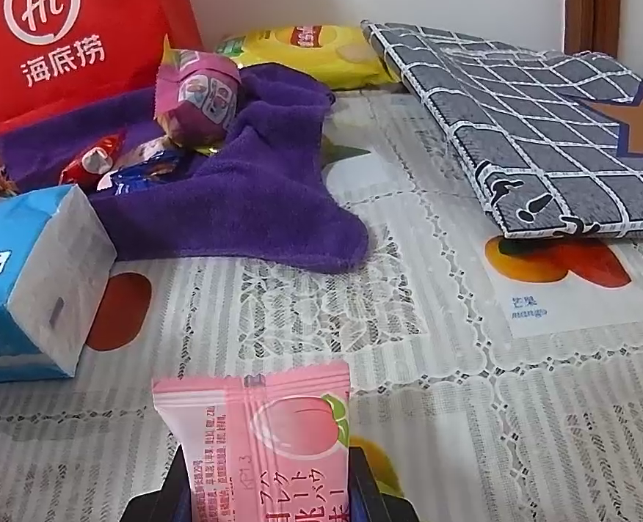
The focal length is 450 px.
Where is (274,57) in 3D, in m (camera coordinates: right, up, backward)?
(-0.038, 0.189, -0.385)

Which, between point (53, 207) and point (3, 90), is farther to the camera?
point (3, 90)

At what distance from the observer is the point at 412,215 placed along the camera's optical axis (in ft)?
0.776

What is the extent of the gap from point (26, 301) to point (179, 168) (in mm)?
149

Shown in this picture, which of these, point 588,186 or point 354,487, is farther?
point 588,186

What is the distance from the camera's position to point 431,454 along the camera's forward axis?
0.138m

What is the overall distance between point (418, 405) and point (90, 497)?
0.126 meters

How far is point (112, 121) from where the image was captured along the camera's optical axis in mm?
379

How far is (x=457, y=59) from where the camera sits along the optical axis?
0.391m

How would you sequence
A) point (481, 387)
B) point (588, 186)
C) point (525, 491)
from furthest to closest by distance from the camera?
point (588, 186)
point (481, 387)
point (525, 491)

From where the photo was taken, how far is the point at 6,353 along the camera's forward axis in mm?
156

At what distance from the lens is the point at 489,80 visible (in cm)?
35.6

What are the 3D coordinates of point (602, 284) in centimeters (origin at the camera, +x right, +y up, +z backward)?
(13.7, -0.5, -19.0)

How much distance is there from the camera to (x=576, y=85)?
360 mm

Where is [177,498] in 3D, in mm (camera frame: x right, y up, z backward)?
(-31, -51, -84)

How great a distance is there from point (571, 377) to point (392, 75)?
12.48 inches

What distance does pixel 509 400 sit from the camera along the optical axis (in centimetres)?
15.0

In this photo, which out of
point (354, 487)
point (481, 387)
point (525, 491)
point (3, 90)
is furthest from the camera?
point (3, 90)

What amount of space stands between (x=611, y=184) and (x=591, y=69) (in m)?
0.243

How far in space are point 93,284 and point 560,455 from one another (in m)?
0.219

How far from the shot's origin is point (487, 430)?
0.142 meters

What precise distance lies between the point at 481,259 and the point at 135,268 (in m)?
0.176

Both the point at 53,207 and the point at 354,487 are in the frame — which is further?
the point at 53,207
